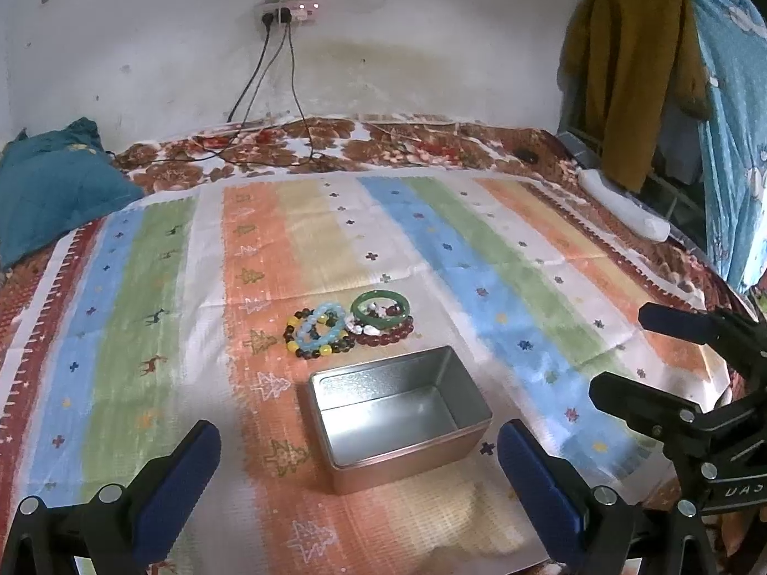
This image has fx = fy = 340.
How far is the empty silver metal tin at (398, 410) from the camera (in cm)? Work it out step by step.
True size ~ 10.9 cm
Endpoints: (384, 359), (417, 473)
Size in pixels = sqrt((417 - 384)**2 + (473 - 359)**2) = 119 px
Depth = focal length * true size / size in pixels = 340 * 10.9 / 119 = 31.1 cm
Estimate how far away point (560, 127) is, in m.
1.143
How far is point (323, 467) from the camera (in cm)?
29.7
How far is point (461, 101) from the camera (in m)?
1.014
